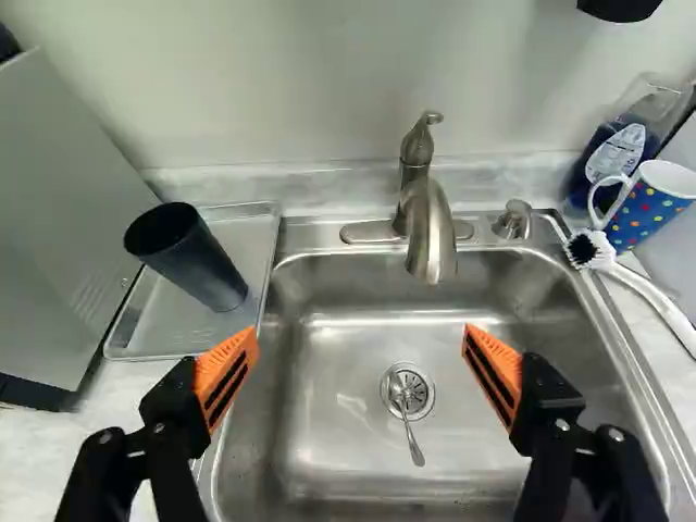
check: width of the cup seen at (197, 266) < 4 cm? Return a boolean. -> false
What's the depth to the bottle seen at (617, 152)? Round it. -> 40 cm
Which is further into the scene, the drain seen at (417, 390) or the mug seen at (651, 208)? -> the drain
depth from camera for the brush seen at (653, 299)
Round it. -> 39 cm
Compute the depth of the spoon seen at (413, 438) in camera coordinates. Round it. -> 50 cm
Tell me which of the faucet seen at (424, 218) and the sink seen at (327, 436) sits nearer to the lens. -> the faucet
